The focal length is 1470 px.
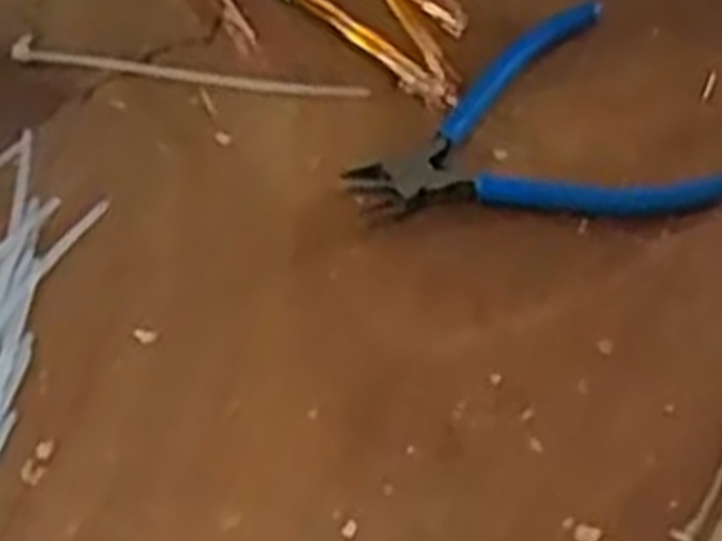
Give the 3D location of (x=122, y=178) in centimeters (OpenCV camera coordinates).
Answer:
(-9.2, -3.6, 58.4)

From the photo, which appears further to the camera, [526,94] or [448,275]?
[526,94]

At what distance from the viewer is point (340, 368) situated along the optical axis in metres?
0.53

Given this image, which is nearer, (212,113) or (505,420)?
(505,420)

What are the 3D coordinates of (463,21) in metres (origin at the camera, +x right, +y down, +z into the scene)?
(0.044, -0.107, 0.629)

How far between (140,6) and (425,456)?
24.1 centimetres

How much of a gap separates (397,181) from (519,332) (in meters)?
0.08

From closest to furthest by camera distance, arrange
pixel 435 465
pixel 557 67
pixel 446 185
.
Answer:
pixel 435 465
pixel 446 185
pixel 557 67

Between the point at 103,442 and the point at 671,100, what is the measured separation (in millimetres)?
266

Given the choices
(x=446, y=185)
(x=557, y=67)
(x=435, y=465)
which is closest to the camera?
(x=435, y=465)

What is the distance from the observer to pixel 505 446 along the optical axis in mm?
519

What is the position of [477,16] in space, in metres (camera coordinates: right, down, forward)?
(0.050, -0.111, 0.635)

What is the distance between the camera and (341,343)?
53.8cm

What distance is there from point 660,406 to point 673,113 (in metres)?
0.14

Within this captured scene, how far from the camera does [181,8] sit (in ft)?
2.05

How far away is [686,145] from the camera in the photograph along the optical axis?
58.5 cm

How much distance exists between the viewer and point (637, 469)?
1.682 feet

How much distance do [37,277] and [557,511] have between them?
20.6cm

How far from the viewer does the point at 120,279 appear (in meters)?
0.56

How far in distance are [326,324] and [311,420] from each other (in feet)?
0.13

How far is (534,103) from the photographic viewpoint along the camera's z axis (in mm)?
615

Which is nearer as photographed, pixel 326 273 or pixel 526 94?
pixel 326 273

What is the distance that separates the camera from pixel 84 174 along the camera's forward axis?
0.58 meters
